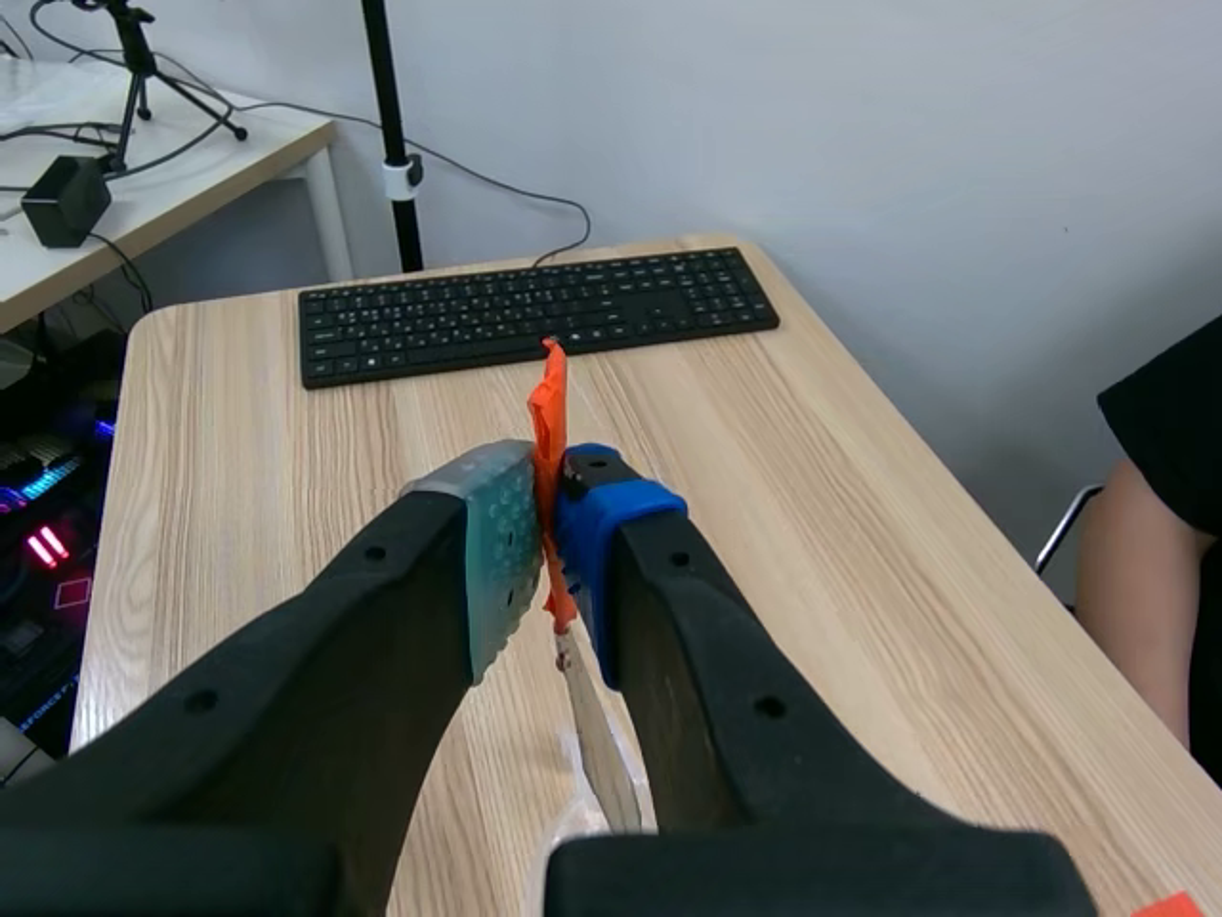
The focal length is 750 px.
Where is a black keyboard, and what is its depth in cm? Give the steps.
Location: (535, 316)
Edge pixels: (297, 341), (760, 283)
Size in pixels = √((760 - 297)² + (341 - 283)²) = 467 px
Physical size ≈ 42.7 cm
Depth = focal length · physical size / size in pixels = 750 · 42.7 / 467 = 68.6 cm
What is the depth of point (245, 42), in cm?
90.1
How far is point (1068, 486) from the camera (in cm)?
86.9
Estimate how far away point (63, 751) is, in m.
0.921
